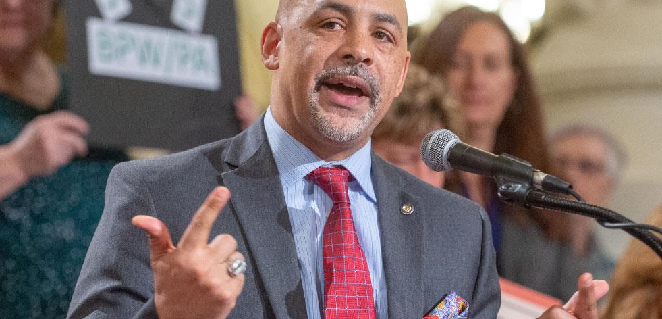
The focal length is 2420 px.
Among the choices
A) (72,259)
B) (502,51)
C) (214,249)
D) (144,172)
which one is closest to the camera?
(214,249)

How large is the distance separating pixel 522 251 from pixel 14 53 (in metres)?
1.66

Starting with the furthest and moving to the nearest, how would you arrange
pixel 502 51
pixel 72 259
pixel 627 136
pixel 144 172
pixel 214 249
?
pixel 627 136, pixel 502 51, pixel 72 259, pixel 144 172, pixel 214 249

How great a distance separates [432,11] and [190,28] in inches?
666

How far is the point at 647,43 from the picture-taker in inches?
419

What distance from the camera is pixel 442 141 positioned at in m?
4.06

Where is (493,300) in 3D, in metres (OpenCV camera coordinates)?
(0.30, 0.26, 4.41)

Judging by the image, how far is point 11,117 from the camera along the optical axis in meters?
6.62

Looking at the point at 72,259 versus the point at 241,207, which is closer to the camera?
the point at 241,207

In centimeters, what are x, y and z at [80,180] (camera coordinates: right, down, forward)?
(-68, 6, 658)

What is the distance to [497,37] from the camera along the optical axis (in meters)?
7.62

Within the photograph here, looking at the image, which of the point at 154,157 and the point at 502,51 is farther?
the point at 502,51

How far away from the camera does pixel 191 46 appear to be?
662 centimetres

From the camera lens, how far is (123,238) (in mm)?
3817

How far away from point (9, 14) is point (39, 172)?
0.55 m

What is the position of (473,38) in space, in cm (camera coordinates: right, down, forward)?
(44, -38, 754)

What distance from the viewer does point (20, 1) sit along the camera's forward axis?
660 cm

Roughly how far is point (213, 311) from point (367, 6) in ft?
3.39

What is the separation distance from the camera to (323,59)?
13.7 ft

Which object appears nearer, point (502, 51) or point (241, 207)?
point (241, 207)

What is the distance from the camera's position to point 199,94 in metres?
6.61

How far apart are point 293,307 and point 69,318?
367mm

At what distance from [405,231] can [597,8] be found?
704 centimetres
